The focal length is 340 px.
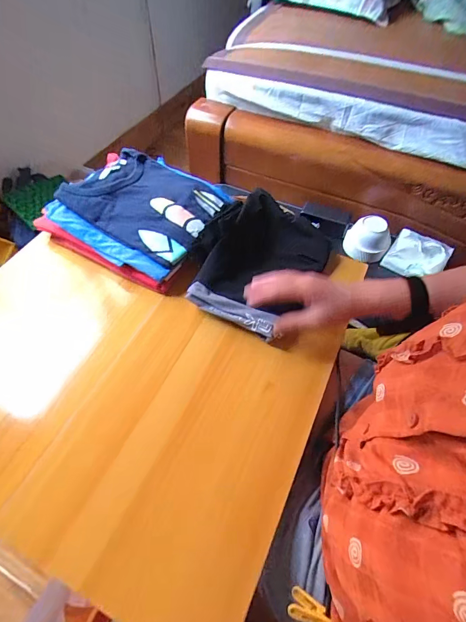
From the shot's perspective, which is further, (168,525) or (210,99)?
(210,99)

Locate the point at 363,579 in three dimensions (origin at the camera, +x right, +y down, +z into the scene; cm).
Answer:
(8.6, 17.6, 22.4)

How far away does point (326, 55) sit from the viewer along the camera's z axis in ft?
3.439

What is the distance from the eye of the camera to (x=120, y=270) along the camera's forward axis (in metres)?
0.588

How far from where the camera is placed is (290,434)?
1.485 feet

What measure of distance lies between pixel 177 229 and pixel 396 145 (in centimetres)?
63.0

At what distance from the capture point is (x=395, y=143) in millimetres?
856

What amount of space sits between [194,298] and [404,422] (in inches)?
14.31

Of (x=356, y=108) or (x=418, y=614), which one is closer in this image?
(x=418, y=614)

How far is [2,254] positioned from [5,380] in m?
0.591

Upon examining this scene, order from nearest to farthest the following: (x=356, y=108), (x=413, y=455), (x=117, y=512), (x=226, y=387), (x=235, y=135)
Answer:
(x=413, y=455), (x=117, y=512), (x=226, y=387), (x=356, y=108), (x=235, y=135)

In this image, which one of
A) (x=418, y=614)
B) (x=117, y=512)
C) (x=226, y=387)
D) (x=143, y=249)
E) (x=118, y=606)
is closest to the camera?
(x=418, y=614)

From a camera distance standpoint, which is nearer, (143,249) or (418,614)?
(418,614)

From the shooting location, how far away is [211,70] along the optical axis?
3.278ft

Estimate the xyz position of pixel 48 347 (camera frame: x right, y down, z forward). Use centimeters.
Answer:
(-38.8, 7.8, 71.8)

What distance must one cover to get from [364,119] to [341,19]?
63.0cm

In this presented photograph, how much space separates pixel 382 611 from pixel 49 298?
0.706 meters

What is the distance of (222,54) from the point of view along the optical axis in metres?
1.000

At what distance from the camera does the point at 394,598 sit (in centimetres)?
20.0

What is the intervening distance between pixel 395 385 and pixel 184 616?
32.4cm

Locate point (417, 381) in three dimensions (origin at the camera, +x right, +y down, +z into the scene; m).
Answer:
(0.138, 0.052, 0.255)

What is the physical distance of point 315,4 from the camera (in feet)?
3.897

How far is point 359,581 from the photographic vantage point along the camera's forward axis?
8.95 inches
